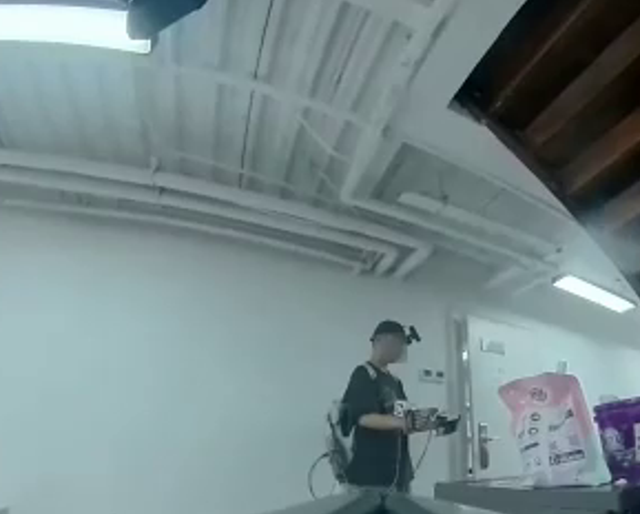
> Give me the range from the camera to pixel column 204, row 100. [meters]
1.935 meters from the camera.
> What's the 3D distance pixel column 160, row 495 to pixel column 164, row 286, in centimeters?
They're about 130.0 centimeters apart.
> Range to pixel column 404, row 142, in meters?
Depth: 1.899 meters.
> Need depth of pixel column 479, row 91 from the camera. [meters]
Estimated at 1.560 meters.
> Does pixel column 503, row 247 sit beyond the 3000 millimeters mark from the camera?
No.
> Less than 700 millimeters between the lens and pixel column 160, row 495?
No.
